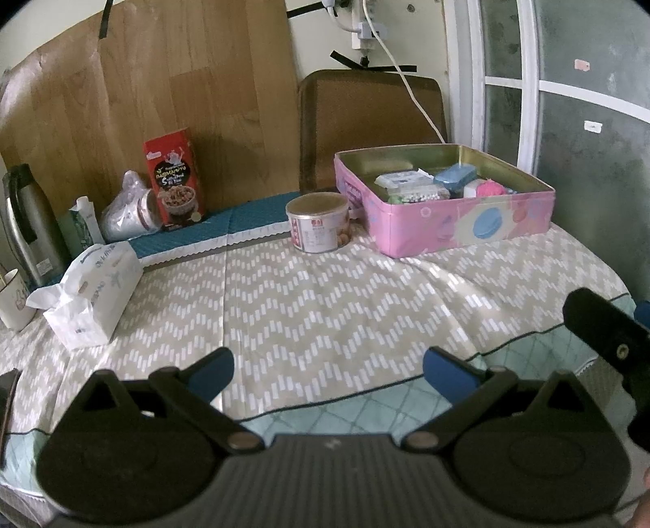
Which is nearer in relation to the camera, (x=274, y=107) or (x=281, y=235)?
(x=281, y=235)

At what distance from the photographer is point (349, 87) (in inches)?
22.09

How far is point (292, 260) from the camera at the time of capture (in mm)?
372

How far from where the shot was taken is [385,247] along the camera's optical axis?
36.0cm

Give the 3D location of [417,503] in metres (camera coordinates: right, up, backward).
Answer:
(0.014, -0.038, -0.038)

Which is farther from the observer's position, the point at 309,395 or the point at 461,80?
the point at 461,80

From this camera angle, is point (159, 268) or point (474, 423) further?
point (159, 268)

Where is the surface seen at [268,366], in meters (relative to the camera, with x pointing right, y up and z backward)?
(-0.054, -0.077, -0.245)

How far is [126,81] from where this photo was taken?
41.3 cm

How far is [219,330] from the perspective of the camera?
28.3cm

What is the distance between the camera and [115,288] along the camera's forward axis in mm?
301

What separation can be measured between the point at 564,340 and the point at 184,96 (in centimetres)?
73.2

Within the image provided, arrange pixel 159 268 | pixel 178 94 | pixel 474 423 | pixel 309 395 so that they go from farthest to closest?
pixel 178 94 > pixel 159 268 > pixel 309 395 > pixel 474 423

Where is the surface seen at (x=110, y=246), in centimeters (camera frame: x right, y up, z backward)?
(-30.3, 3.9, -32.9)

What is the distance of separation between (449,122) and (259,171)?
0.52 m

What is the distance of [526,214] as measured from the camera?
359 millimetres

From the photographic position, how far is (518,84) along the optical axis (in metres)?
0.47

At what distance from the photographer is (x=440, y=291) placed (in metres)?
0.30

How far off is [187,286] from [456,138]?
0.73m

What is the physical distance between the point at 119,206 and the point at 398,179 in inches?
22.40

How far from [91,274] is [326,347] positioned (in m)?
0.29

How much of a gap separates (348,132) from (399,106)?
141mm

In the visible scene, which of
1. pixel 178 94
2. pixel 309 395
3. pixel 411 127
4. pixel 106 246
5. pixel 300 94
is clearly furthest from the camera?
pixel 411 127
